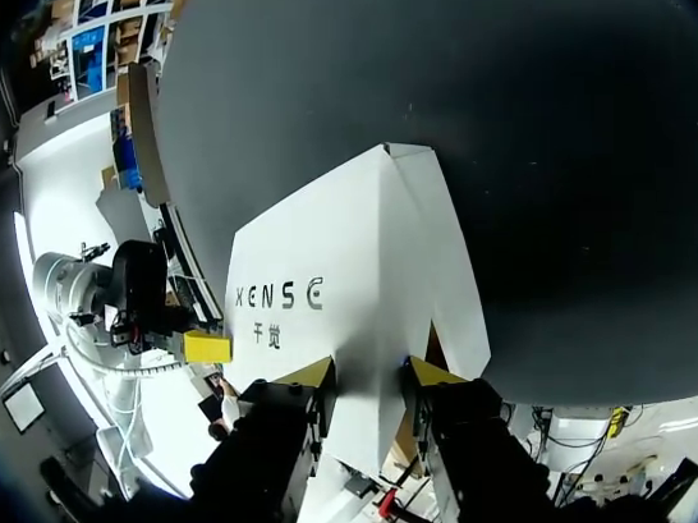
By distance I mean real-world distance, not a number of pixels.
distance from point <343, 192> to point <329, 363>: 8 centimeters
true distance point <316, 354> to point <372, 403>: 4 centimeters
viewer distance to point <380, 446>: 10 centimeters
